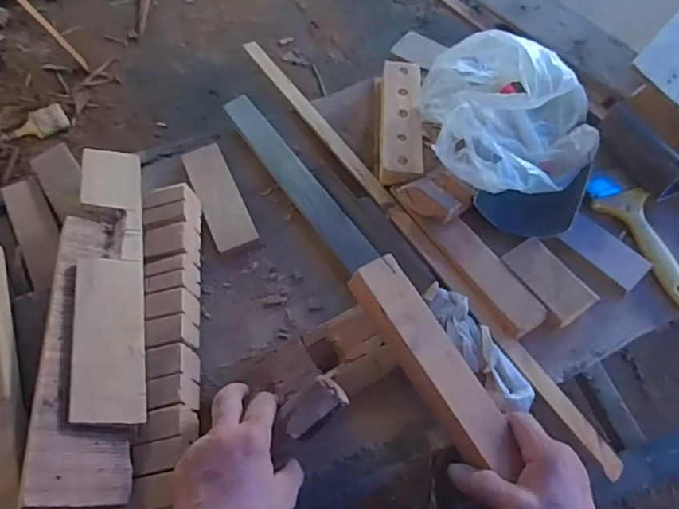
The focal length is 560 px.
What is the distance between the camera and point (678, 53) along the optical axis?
581mm

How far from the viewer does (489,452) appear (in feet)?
1.40

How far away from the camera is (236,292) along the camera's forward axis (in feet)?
1.83

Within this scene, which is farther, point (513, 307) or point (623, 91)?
point (623, 91)

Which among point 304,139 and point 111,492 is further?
point 304,139

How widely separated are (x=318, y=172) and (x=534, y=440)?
34.0cm

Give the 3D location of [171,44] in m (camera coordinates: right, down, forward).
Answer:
(-0.529, -0.666, 1.813)

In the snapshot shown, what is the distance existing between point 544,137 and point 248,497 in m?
0.48

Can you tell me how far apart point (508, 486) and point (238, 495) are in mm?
191

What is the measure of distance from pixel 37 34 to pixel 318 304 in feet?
5.94

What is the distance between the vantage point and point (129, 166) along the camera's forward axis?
1.922ft

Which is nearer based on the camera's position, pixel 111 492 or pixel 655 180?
pixel 111 492

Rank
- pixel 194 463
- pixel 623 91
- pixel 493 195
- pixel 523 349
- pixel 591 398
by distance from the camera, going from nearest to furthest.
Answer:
pixel 194 463 < pixel 523 349 < pixel 493 195 < pixel 623 91 < pixel 591 398

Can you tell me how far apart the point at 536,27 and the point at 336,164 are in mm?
329

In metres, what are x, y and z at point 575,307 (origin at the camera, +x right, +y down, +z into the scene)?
(0.217, 0.049, 0.502)

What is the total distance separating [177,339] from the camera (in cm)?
48.5

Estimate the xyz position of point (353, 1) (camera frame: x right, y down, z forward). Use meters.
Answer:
(0.051, -0.874, 1.937)

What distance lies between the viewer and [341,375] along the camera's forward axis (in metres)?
0.49

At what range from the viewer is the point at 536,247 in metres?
0.54

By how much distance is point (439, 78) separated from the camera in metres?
0.60

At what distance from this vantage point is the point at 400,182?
582 mm

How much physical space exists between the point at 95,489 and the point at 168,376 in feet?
0.31

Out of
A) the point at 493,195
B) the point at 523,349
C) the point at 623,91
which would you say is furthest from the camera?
the point at 623,91
